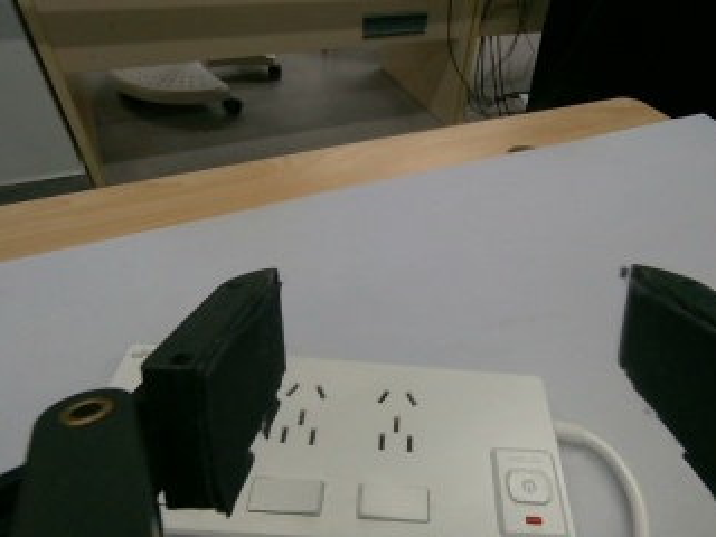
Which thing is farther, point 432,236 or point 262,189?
point 262,189

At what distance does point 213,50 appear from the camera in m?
1.307

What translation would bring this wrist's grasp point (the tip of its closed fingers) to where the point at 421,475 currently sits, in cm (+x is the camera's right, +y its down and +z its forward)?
(0.8, 8.2, 9.6)

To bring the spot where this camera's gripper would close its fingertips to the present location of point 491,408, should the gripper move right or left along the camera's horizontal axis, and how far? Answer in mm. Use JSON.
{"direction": "right", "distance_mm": 46}

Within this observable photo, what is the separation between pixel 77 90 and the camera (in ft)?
4.623

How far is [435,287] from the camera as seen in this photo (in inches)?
12.81

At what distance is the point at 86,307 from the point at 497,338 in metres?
0.249

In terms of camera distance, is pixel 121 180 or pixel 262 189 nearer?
pixel 262 189

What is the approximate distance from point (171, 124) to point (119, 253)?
5.010ft

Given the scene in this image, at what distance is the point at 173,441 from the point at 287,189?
377mm

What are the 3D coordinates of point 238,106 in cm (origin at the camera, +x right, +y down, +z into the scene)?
(-42.1, -57.7, 176.8)

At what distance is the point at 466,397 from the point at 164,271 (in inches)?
8.26

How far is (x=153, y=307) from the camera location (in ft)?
1.002

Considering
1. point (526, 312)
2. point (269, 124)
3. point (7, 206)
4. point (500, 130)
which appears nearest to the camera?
point (526, 312)

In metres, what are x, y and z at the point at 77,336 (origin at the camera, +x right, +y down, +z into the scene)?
(-0.158, 0.039, 0.288)

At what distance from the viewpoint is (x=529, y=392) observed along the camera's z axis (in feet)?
0.788

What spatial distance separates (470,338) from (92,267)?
24.6 centimetres

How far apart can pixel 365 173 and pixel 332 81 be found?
1712 millimetres

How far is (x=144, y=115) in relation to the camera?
1.742m

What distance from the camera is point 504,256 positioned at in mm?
350

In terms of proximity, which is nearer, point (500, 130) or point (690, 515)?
point (690, 515)

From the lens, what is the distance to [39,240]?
37.3cm

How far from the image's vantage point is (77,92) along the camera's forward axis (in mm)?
1401

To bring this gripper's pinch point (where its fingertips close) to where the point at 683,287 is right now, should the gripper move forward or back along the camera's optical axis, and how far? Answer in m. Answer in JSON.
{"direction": "back", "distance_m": 0.030}

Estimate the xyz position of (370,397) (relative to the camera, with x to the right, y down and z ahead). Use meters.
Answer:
(0.006, 0.062, 0.235)

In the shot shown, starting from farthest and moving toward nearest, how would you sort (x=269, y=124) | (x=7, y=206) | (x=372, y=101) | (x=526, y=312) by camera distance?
(x=372, y=101) → (x=269, y=124) → (x=7, y=206) → (x=526, y=312)

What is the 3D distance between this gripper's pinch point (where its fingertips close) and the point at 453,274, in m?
0.227
